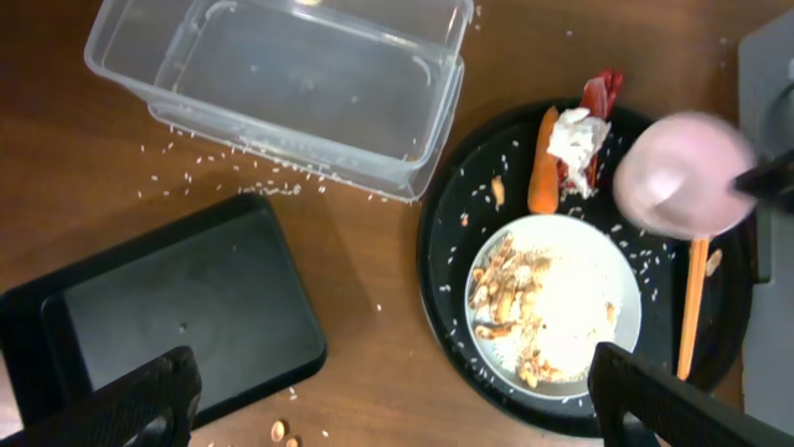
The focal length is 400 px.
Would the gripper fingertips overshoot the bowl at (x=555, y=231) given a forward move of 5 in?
No.
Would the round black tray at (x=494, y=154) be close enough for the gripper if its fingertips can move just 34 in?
Yes.
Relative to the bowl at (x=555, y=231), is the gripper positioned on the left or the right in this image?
Left.
